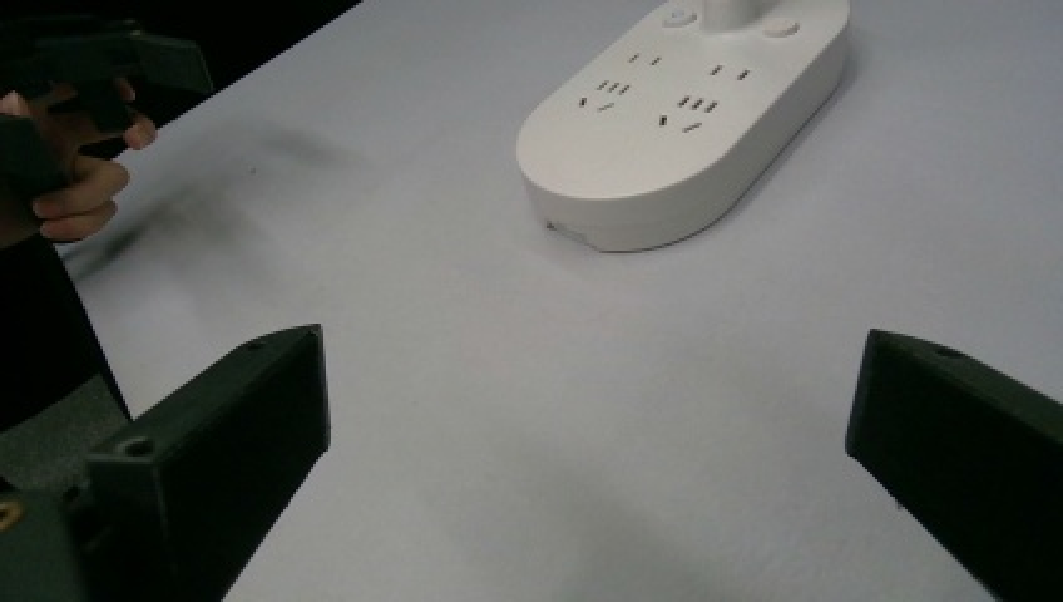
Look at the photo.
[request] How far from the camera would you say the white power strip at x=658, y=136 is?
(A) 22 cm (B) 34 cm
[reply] A
